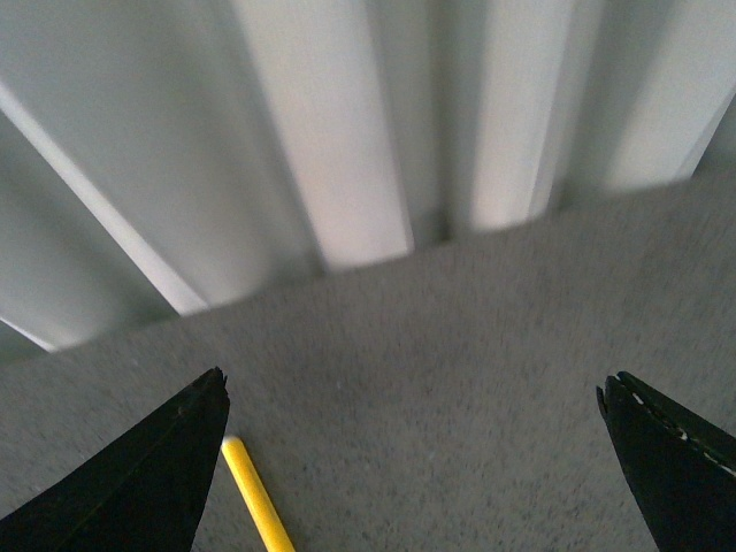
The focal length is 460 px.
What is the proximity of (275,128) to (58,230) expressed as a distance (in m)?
0.21

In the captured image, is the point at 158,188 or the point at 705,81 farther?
the point at 705,81

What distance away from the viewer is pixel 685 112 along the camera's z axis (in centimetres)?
40.2

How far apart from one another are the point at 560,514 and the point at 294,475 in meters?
0.19

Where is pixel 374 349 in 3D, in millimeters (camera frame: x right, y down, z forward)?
(5, 62, 420)

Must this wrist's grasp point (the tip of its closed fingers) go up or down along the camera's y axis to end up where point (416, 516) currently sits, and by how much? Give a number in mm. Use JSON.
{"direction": "down", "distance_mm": 145}

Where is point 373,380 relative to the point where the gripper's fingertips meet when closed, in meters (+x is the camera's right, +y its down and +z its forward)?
(-0.004, 0.063, 0.299)

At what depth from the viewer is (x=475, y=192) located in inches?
17.06

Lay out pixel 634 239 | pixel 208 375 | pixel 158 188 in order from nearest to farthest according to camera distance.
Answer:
pixel 208 375
pixel 158 188
pixel 634 239

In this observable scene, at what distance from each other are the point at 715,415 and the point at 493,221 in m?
0.24

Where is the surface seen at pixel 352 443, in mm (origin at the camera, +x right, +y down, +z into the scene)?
(-13, 129, 366)

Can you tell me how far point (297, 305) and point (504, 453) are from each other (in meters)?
0.24

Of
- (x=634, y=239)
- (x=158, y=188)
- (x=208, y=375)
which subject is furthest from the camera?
(x=634, y=239)

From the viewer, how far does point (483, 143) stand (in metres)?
0.38

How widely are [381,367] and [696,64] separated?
0.36 m

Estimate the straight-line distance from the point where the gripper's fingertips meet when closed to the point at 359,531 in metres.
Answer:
0.27

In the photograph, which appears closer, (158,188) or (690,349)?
(158,188)

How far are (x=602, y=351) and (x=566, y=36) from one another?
0.796 feet

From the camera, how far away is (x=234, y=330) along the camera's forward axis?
0.46 metres

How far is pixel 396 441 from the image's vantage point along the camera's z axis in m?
0.36

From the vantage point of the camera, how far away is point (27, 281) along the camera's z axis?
0.39 metres

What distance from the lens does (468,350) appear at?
0.40 metres

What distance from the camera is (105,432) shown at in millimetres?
411

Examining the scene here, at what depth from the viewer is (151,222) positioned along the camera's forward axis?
0.35 m

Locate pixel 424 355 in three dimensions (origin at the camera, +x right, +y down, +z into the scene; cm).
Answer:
(5.0, 6.6, 40.6)

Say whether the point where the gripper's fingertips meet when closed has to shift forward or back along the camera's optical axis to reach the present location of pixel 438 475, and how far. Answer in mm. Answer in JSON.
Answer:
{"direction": "forward", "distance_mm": 238}

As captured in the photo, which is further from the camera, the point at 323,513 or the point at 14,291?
the point at 14,291
